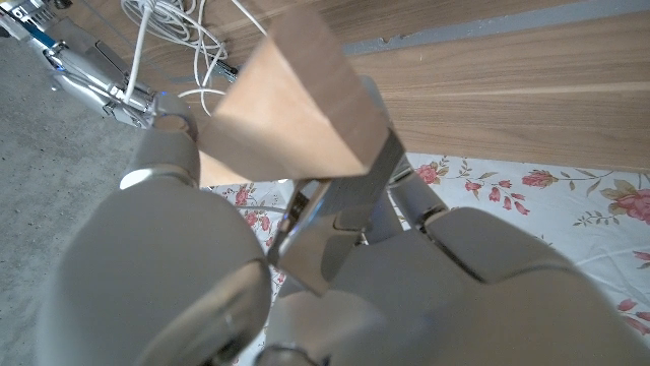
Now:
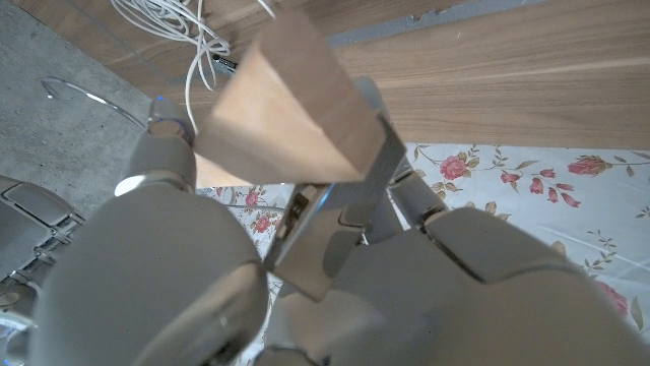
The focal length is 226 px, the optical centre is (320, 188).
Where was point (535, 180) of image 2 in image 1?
[494, 189]
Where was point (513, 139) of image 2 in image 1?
[477, 152]
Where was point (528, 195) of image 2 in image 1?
[487, 202]
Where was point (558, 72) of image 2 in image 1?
[504, 94]
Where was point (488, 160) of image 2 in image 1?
[455, 169]
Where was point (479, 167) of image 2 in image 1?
[448, 175]
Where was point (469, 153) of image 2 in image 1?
[440, 162]
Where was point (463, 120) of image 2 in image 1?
[433, 132]
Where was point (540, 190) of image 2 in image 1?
[497, 198]
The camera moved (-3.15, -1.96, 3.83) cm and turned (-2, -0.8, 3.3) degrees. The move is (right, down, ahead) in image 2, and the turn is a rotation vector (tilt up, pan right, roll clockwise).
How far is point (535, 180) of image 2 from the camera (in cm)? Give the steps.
In image 1: (494, 189)
Lens distortion: small
With the camera's turn undone = (494, 189) rotated by (2, 0.8, -3.3) degrees = (499, 171)
Shift in x = 499 - 535 = -36 px
Pixels from centre = 499 - 320 = 179 px
Depth = (focal length * move right - pixels from centre * move ahead) / shift = (226 * (-3.15) - 179 * 3.83) / (-36) = (-711.9 - 685.57) / (-36) = -1397.47 / (-36) = 38.8 cm
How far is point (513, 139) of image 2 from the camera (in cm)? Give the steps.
In image 1: (477, 152)
Lens distortion: small
With the camera's turn undone = (477, 152) rotated by (2, 0.8, -3.3) degrees = (480, 134)
Shift in x = 480 - 513 = -33 px
Pixels from centre = 480 - 320 = 160 px
Depth = (focal length * move right - pixels from centre * move ahead) / shift = (226 * (-3.15) - 160 * 3.83) / (-33) = (-711.9 - 612.8) / (-33) = -1324.7 / (-33) = 40.1 cm
